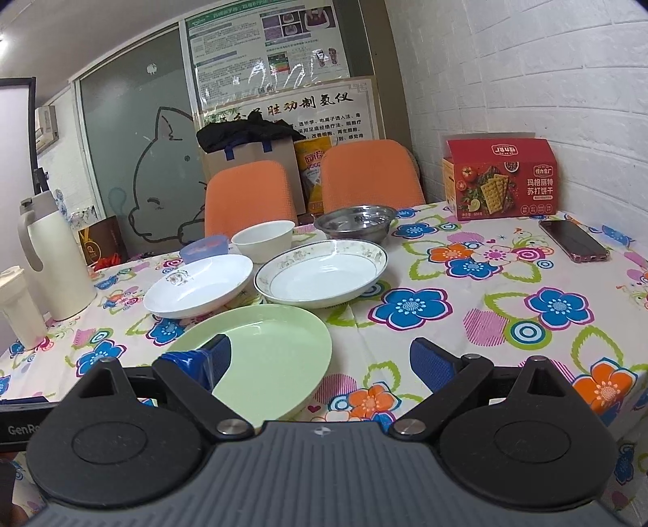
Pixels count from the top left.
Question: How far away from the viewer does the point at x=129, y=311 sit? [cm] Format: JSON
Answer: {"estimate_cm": 43.2}

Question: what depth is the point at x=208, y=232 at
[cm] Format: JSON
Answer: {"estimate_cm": 109.3}

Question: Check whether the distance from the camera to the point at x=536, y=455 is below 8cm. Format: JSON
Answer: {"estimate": true}

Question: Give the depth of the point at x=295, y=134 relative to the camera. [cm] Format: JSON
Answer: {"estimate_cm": 126.4}

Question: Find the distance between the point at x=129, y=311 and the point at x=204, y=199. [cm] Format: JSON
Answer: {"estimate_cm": 129.3}

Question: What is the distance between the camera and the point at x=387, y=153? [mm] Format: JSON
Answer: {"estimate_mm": 1062}

